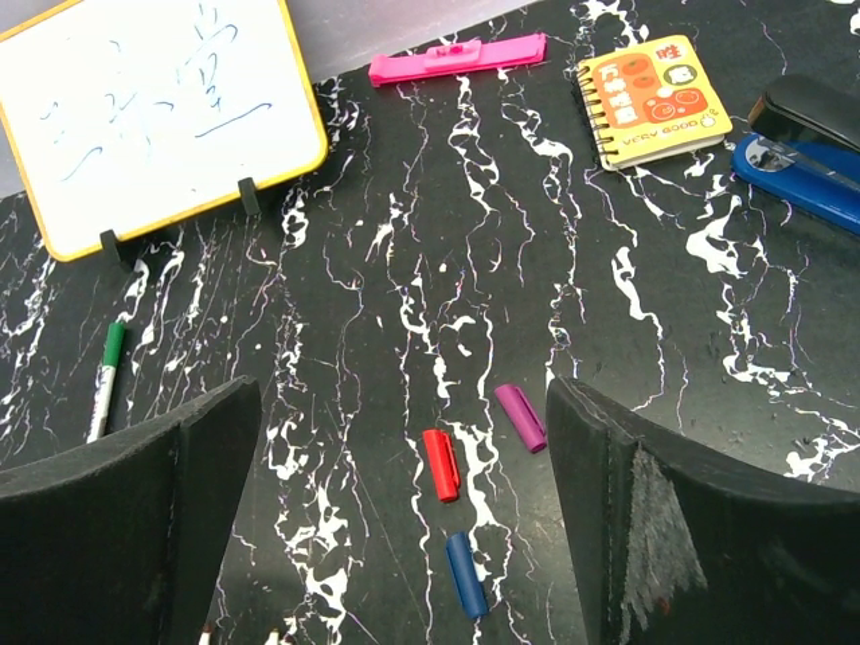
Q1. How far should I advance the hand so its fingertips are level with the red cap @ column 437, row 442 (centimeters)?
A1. 6.5 centimeters more.

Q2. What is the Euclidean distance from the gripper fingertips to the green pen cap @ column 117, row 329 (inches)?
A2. 16.0 inches in a straight line.

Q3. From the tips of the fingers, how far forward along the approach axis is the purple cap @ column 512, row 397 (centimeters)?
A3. The purple cap @ column 512, row 397 is 8.3 centimeters ahead.

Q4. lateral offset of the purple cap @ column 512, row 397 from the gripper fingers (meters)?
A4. My estimate is 0.057 meters to the right.

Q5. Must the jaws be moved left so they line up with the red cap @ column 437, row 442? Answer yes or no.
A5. no

